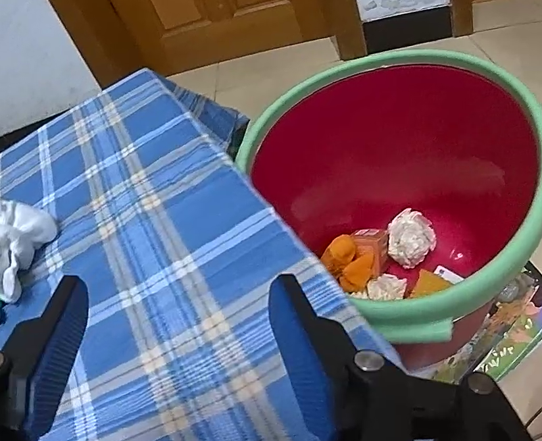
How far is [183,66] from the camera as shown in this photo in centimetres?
157.5

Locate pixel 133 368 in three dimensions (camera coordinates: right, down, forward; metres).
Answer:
(-0.069, 0.081, 0.196)

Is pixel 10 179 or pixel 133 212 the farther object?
pixel 10 179

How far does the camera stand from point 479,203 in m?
0.40

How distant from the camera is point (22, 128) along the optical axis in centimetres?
147.8

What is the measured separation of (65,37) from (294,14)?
87.0 centimetres

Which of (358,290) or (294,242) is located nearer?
(294,242)

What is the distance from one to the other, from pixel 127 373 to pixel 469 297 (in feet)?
0.63

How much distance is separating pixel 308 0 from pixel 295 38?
171mm

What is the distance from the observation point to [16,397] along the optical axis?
63 millimetres

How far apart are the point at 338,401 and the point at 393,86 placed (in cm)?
34.1

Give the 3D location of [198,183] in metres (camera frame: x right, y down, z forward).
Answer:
(-0.050, -0.026, 0.280)

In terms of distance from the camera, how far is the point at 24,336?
7.9 cm

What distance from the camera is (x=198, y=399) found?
17.9 cm

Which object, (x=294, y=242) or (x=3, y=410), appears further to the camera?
(x=294, y=242)

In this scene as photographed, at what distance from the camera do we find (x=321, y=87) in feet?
1.18

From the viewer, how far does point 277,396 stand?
173mm
